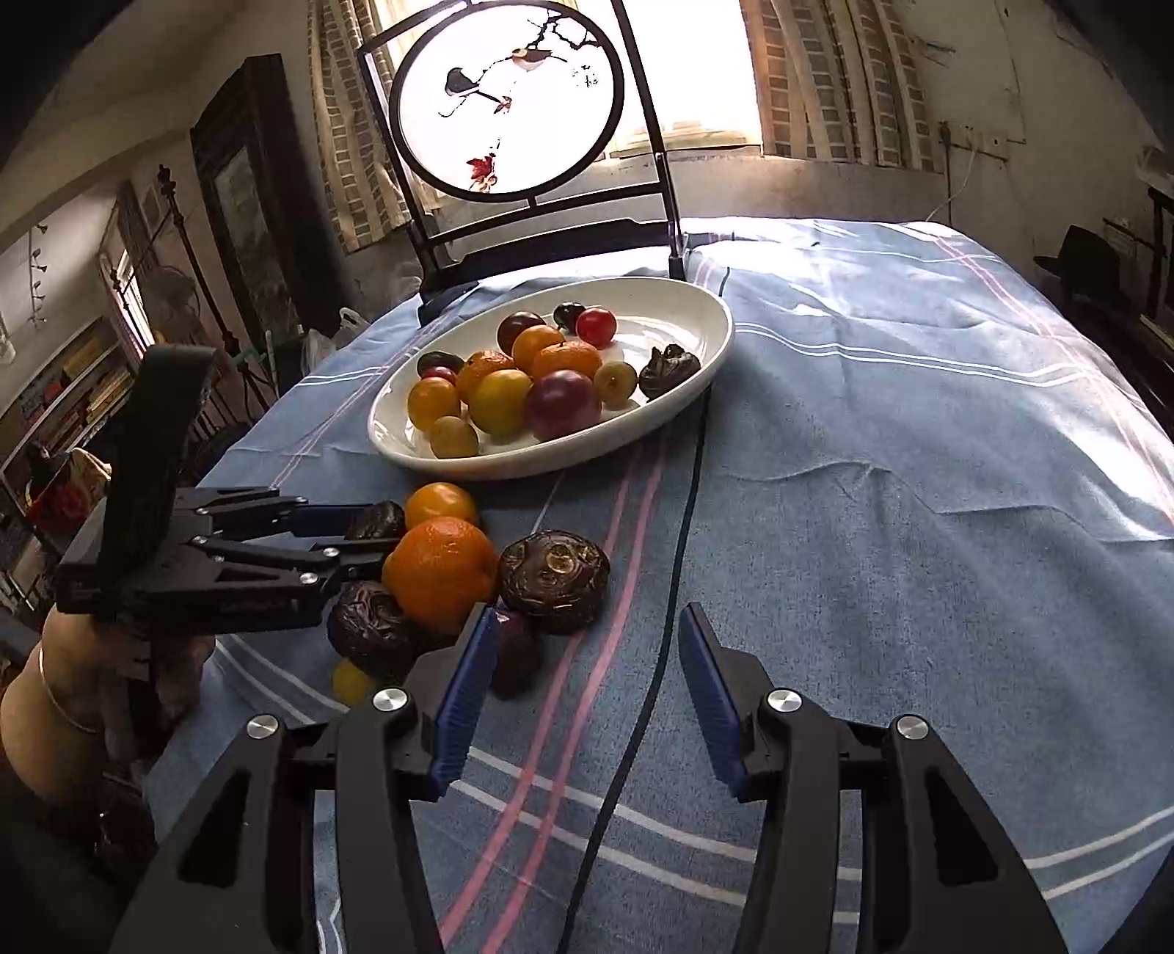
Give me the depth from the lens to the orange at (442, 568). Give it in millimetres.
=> 155 mm.
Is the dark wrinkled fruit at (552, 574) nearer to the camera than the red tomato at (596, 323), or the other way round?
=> The dark wrinkled fruit.
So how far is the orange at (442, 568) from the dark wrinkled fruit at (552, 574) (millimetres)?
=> 40 mm.
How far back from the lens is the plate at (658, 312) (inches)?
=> 13 in.
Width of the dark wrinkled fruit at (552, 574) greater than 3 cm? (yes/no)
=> Yes.
